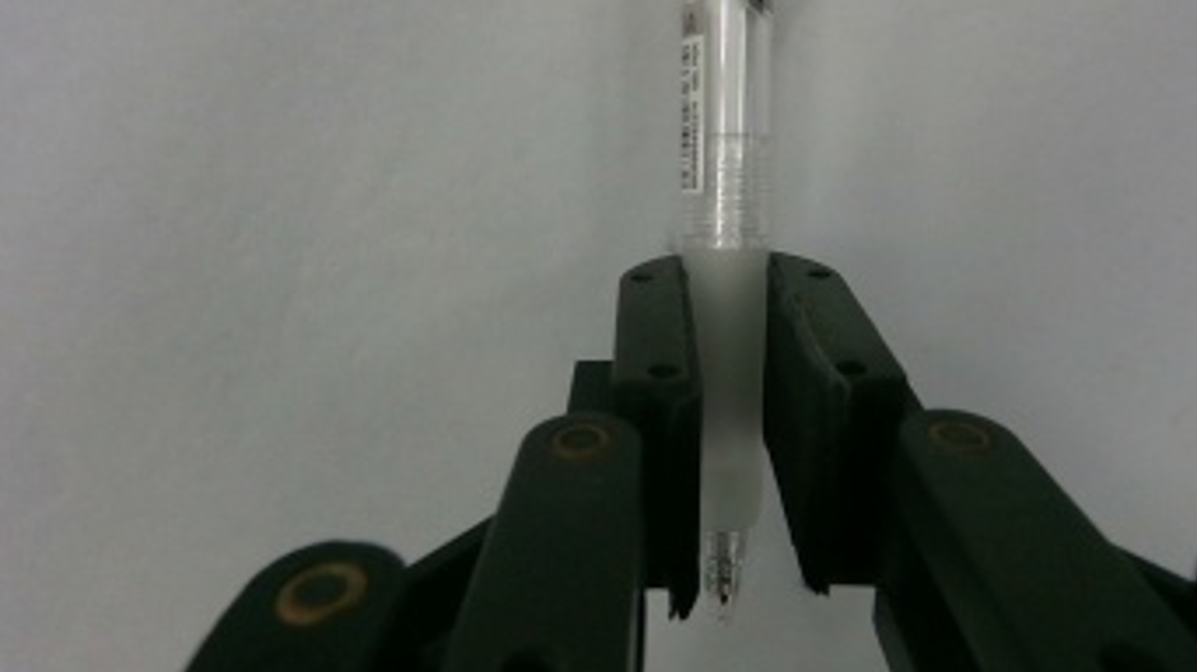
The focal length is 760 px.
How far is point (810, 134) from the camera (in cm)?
11.9
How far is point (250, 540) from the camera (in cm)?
12.6
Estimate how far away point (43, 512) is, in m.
0.126
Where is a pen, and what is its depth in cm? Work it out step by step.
Position in the image: (729, 169)
Endpoints: (679, 231), (767, 232)
Apparent size = sqrt((767 - 679)**2 + (232 - 231)**2) = 88 px
Actual size ~ 1.1 cm
Depth = focal length * actual size / apparent size = 760 * 1.1 / 88 = 9.5 cm
